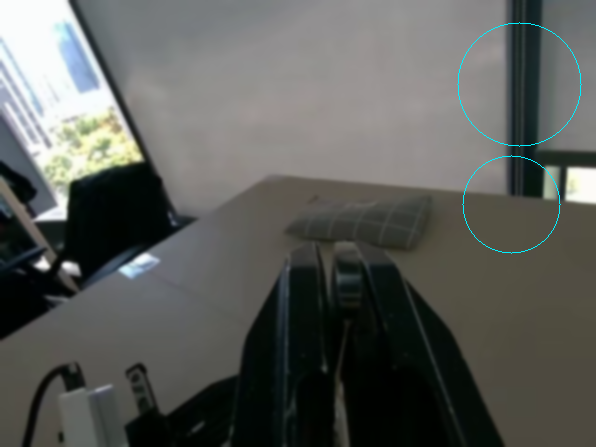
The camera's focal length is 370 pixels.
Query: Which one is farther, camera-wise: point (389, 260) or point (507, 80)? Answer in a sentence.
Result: That's point (507, 80).
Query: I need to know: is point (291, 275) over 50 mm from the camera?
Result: Yes.
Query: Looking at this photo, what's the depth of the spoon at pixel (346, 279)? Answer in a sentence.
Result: The spoon at pixel (346, 279) sits about 72 mm away.
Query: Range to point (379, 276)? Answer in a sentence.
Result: It's 75 mm away.
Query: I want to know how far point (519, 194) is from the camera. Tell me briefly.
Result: Roughly 703 mm.
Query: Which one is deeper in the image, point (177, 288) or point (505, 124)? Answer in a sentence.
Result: Point (505, 124), it's more distant.
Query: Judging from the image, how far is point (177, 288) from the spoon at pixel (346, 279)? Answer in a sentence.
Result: My estimate is 566 mm.
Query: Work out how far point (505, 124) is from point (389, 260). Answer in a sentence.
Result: The distance is about 734 mm.
